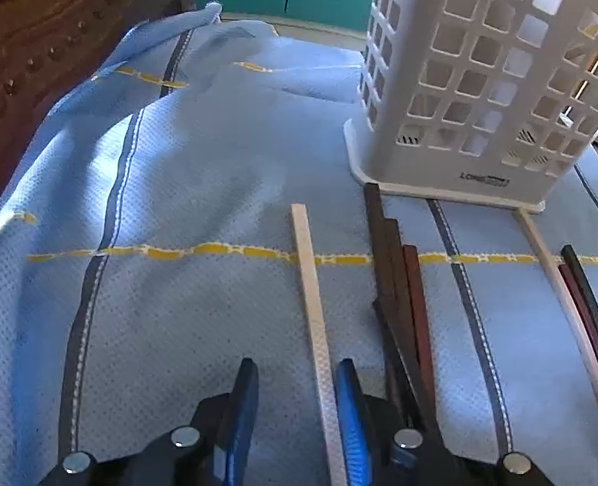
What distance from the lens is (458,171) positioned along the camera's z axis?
17.5cm

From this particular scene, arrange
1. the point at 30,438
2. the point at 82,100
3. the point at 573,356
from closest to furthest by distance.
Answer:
1. the point at 30,438
2. the point at 573,356
3. the point at 82,100

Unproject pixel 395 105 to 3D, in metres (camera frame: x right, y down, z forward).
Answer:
(0.042, -0.060, 0.146)

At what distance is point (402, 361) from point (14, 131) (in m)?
0.15

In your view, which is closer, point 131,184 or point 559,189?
point 131,184

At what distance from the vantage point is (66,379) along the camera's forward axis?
3.92 inches

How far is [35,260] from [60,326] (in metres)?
0.04

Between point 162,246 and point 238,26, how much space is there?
0.753 feet

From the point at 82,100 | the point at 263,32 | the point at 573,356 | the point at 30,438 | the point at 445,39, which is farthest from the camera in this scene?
the point at 263,32

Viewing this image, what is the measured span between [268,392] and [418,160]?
12.8 centimetres

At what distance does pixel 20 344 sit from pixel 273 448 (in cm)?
10.2

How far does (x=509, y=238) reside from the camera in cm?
17.9

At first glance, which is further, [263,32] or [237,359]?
[263,32]

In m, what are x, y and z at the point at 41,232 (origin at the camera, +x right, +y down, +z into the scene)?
(-0.120, -0.008, 0.138)

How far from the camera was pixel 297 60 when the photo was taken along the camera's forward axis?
0.24m

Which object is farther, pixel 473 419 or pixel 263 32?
pixel 263 32

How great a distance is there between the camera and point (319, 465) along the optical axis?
4.09 inches

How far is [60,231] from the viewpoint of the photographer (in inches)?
5.53

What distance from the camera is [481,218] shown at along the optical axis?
18.5 cm

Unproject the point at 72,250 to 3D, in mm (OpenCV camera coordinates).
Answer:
(-97, 1, 134)

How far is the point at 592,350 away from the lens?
139 millimetres

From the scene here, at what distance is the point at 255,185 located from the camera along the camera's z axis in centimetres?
16.9

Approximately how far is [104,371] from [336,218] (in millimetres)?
118
